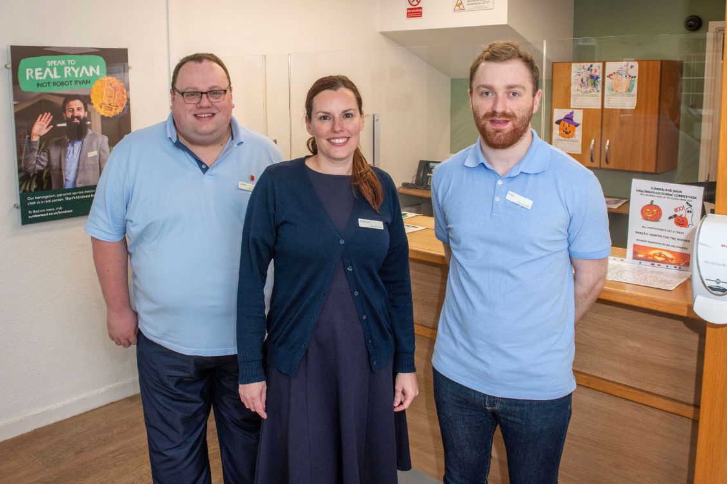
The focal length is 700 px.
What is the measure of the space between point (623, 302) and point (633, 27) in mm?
3557

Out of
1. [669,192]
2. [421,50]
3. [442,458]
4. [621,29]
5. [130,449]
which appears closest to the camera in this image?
[669,192]

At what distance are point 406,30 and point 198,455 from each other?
3.38 m

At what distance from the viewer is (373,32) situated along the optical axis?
4816 millimetres

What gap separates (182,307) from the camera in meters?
2.05

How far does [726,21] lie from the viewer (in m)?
1.71

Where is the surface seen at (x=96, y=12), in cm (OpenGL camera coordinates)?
(-126, 108, -330)

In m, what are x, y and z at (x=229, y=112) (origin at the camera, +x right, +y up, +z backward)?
(-0.40, 0.39, -2.10)

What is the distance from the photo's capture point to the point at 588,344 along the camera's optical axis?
2.14 metres

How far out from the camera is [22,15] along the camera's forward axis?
304 centimetres

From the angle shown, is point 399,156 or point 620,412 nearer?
point 620,412

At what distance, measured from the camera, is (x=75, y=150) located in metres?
3.26

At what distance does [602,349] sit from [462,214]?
713 mm

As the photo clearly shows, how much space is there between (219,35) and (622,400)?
288 cm

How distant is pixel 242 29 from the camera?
13.1 ft

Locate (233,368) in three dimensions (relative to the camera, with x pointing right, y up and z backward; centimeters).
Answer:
(-39, -38, -211)

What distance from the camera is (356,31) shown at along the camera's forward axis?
468 cm

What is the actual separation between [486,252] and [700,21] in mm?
3674

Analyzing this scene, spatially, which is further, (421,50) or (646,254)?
(421,50)

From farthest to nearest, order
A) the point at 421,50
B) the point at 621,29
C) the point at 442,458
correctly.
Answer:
the point at 621,29, the point at 421,50, the point at 442,458

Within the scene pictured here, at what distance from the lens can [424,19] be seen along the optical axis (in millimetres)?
4596

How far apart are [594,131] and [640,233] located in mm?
1188
